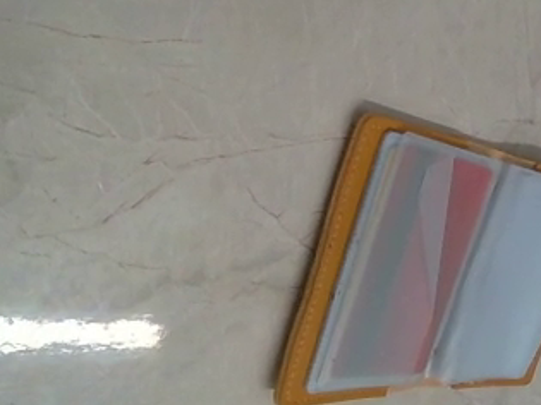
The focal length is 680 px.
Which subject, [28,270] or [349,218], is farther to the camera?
[349,218]

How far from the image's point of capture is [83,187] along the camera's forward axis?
0.172m

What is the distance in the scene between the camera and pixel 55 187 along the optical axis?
16.8 centimetres

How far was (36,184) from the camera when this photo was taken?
0.541 ft

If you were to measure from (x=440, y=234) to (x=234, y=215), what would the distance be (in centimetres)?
8.6

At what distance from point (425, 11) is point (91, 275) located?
13.4 centimetres

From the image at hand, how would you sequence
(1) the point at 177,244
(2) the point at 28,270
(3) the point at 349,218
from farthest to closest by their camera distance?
1. (3) the point at 349,218
2. (1) the point at 177,244
3. (2) the point at 28,270

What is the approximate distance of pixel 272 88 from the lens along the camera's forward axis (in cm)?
19.5

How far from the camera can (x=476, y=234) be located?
260 mm

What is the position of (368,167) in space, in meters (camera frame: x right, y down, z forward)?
(0.032, -0.012, 0.219)

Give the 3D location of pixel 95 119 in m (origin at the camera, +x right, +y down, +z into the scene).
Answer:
(-0.043, -0.021, 0.168)

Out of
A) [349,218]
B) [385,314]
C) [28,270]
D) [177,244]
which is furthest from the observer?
[385,314]

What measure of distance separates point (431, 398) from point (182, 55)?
201 mm

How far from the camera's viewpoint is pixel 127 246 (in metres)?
0.185

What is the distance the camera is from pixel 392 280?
239 millimetres

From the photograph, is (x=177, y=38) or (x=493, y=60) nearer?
(x=177, y=38)

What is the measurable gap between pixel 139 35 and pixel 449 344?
178mm

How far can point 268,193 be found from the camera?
0.207 metres

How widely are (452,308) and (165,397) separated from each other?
11.9 cm

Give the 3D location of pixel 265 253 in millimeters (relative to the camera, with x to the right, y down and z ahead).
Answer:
(-1, 16, 214)

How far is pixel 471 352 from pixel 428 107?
0.360 ft

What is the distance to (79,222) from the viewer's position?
0.175 metres

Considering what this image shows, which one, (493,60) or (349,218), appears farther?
(493,60)
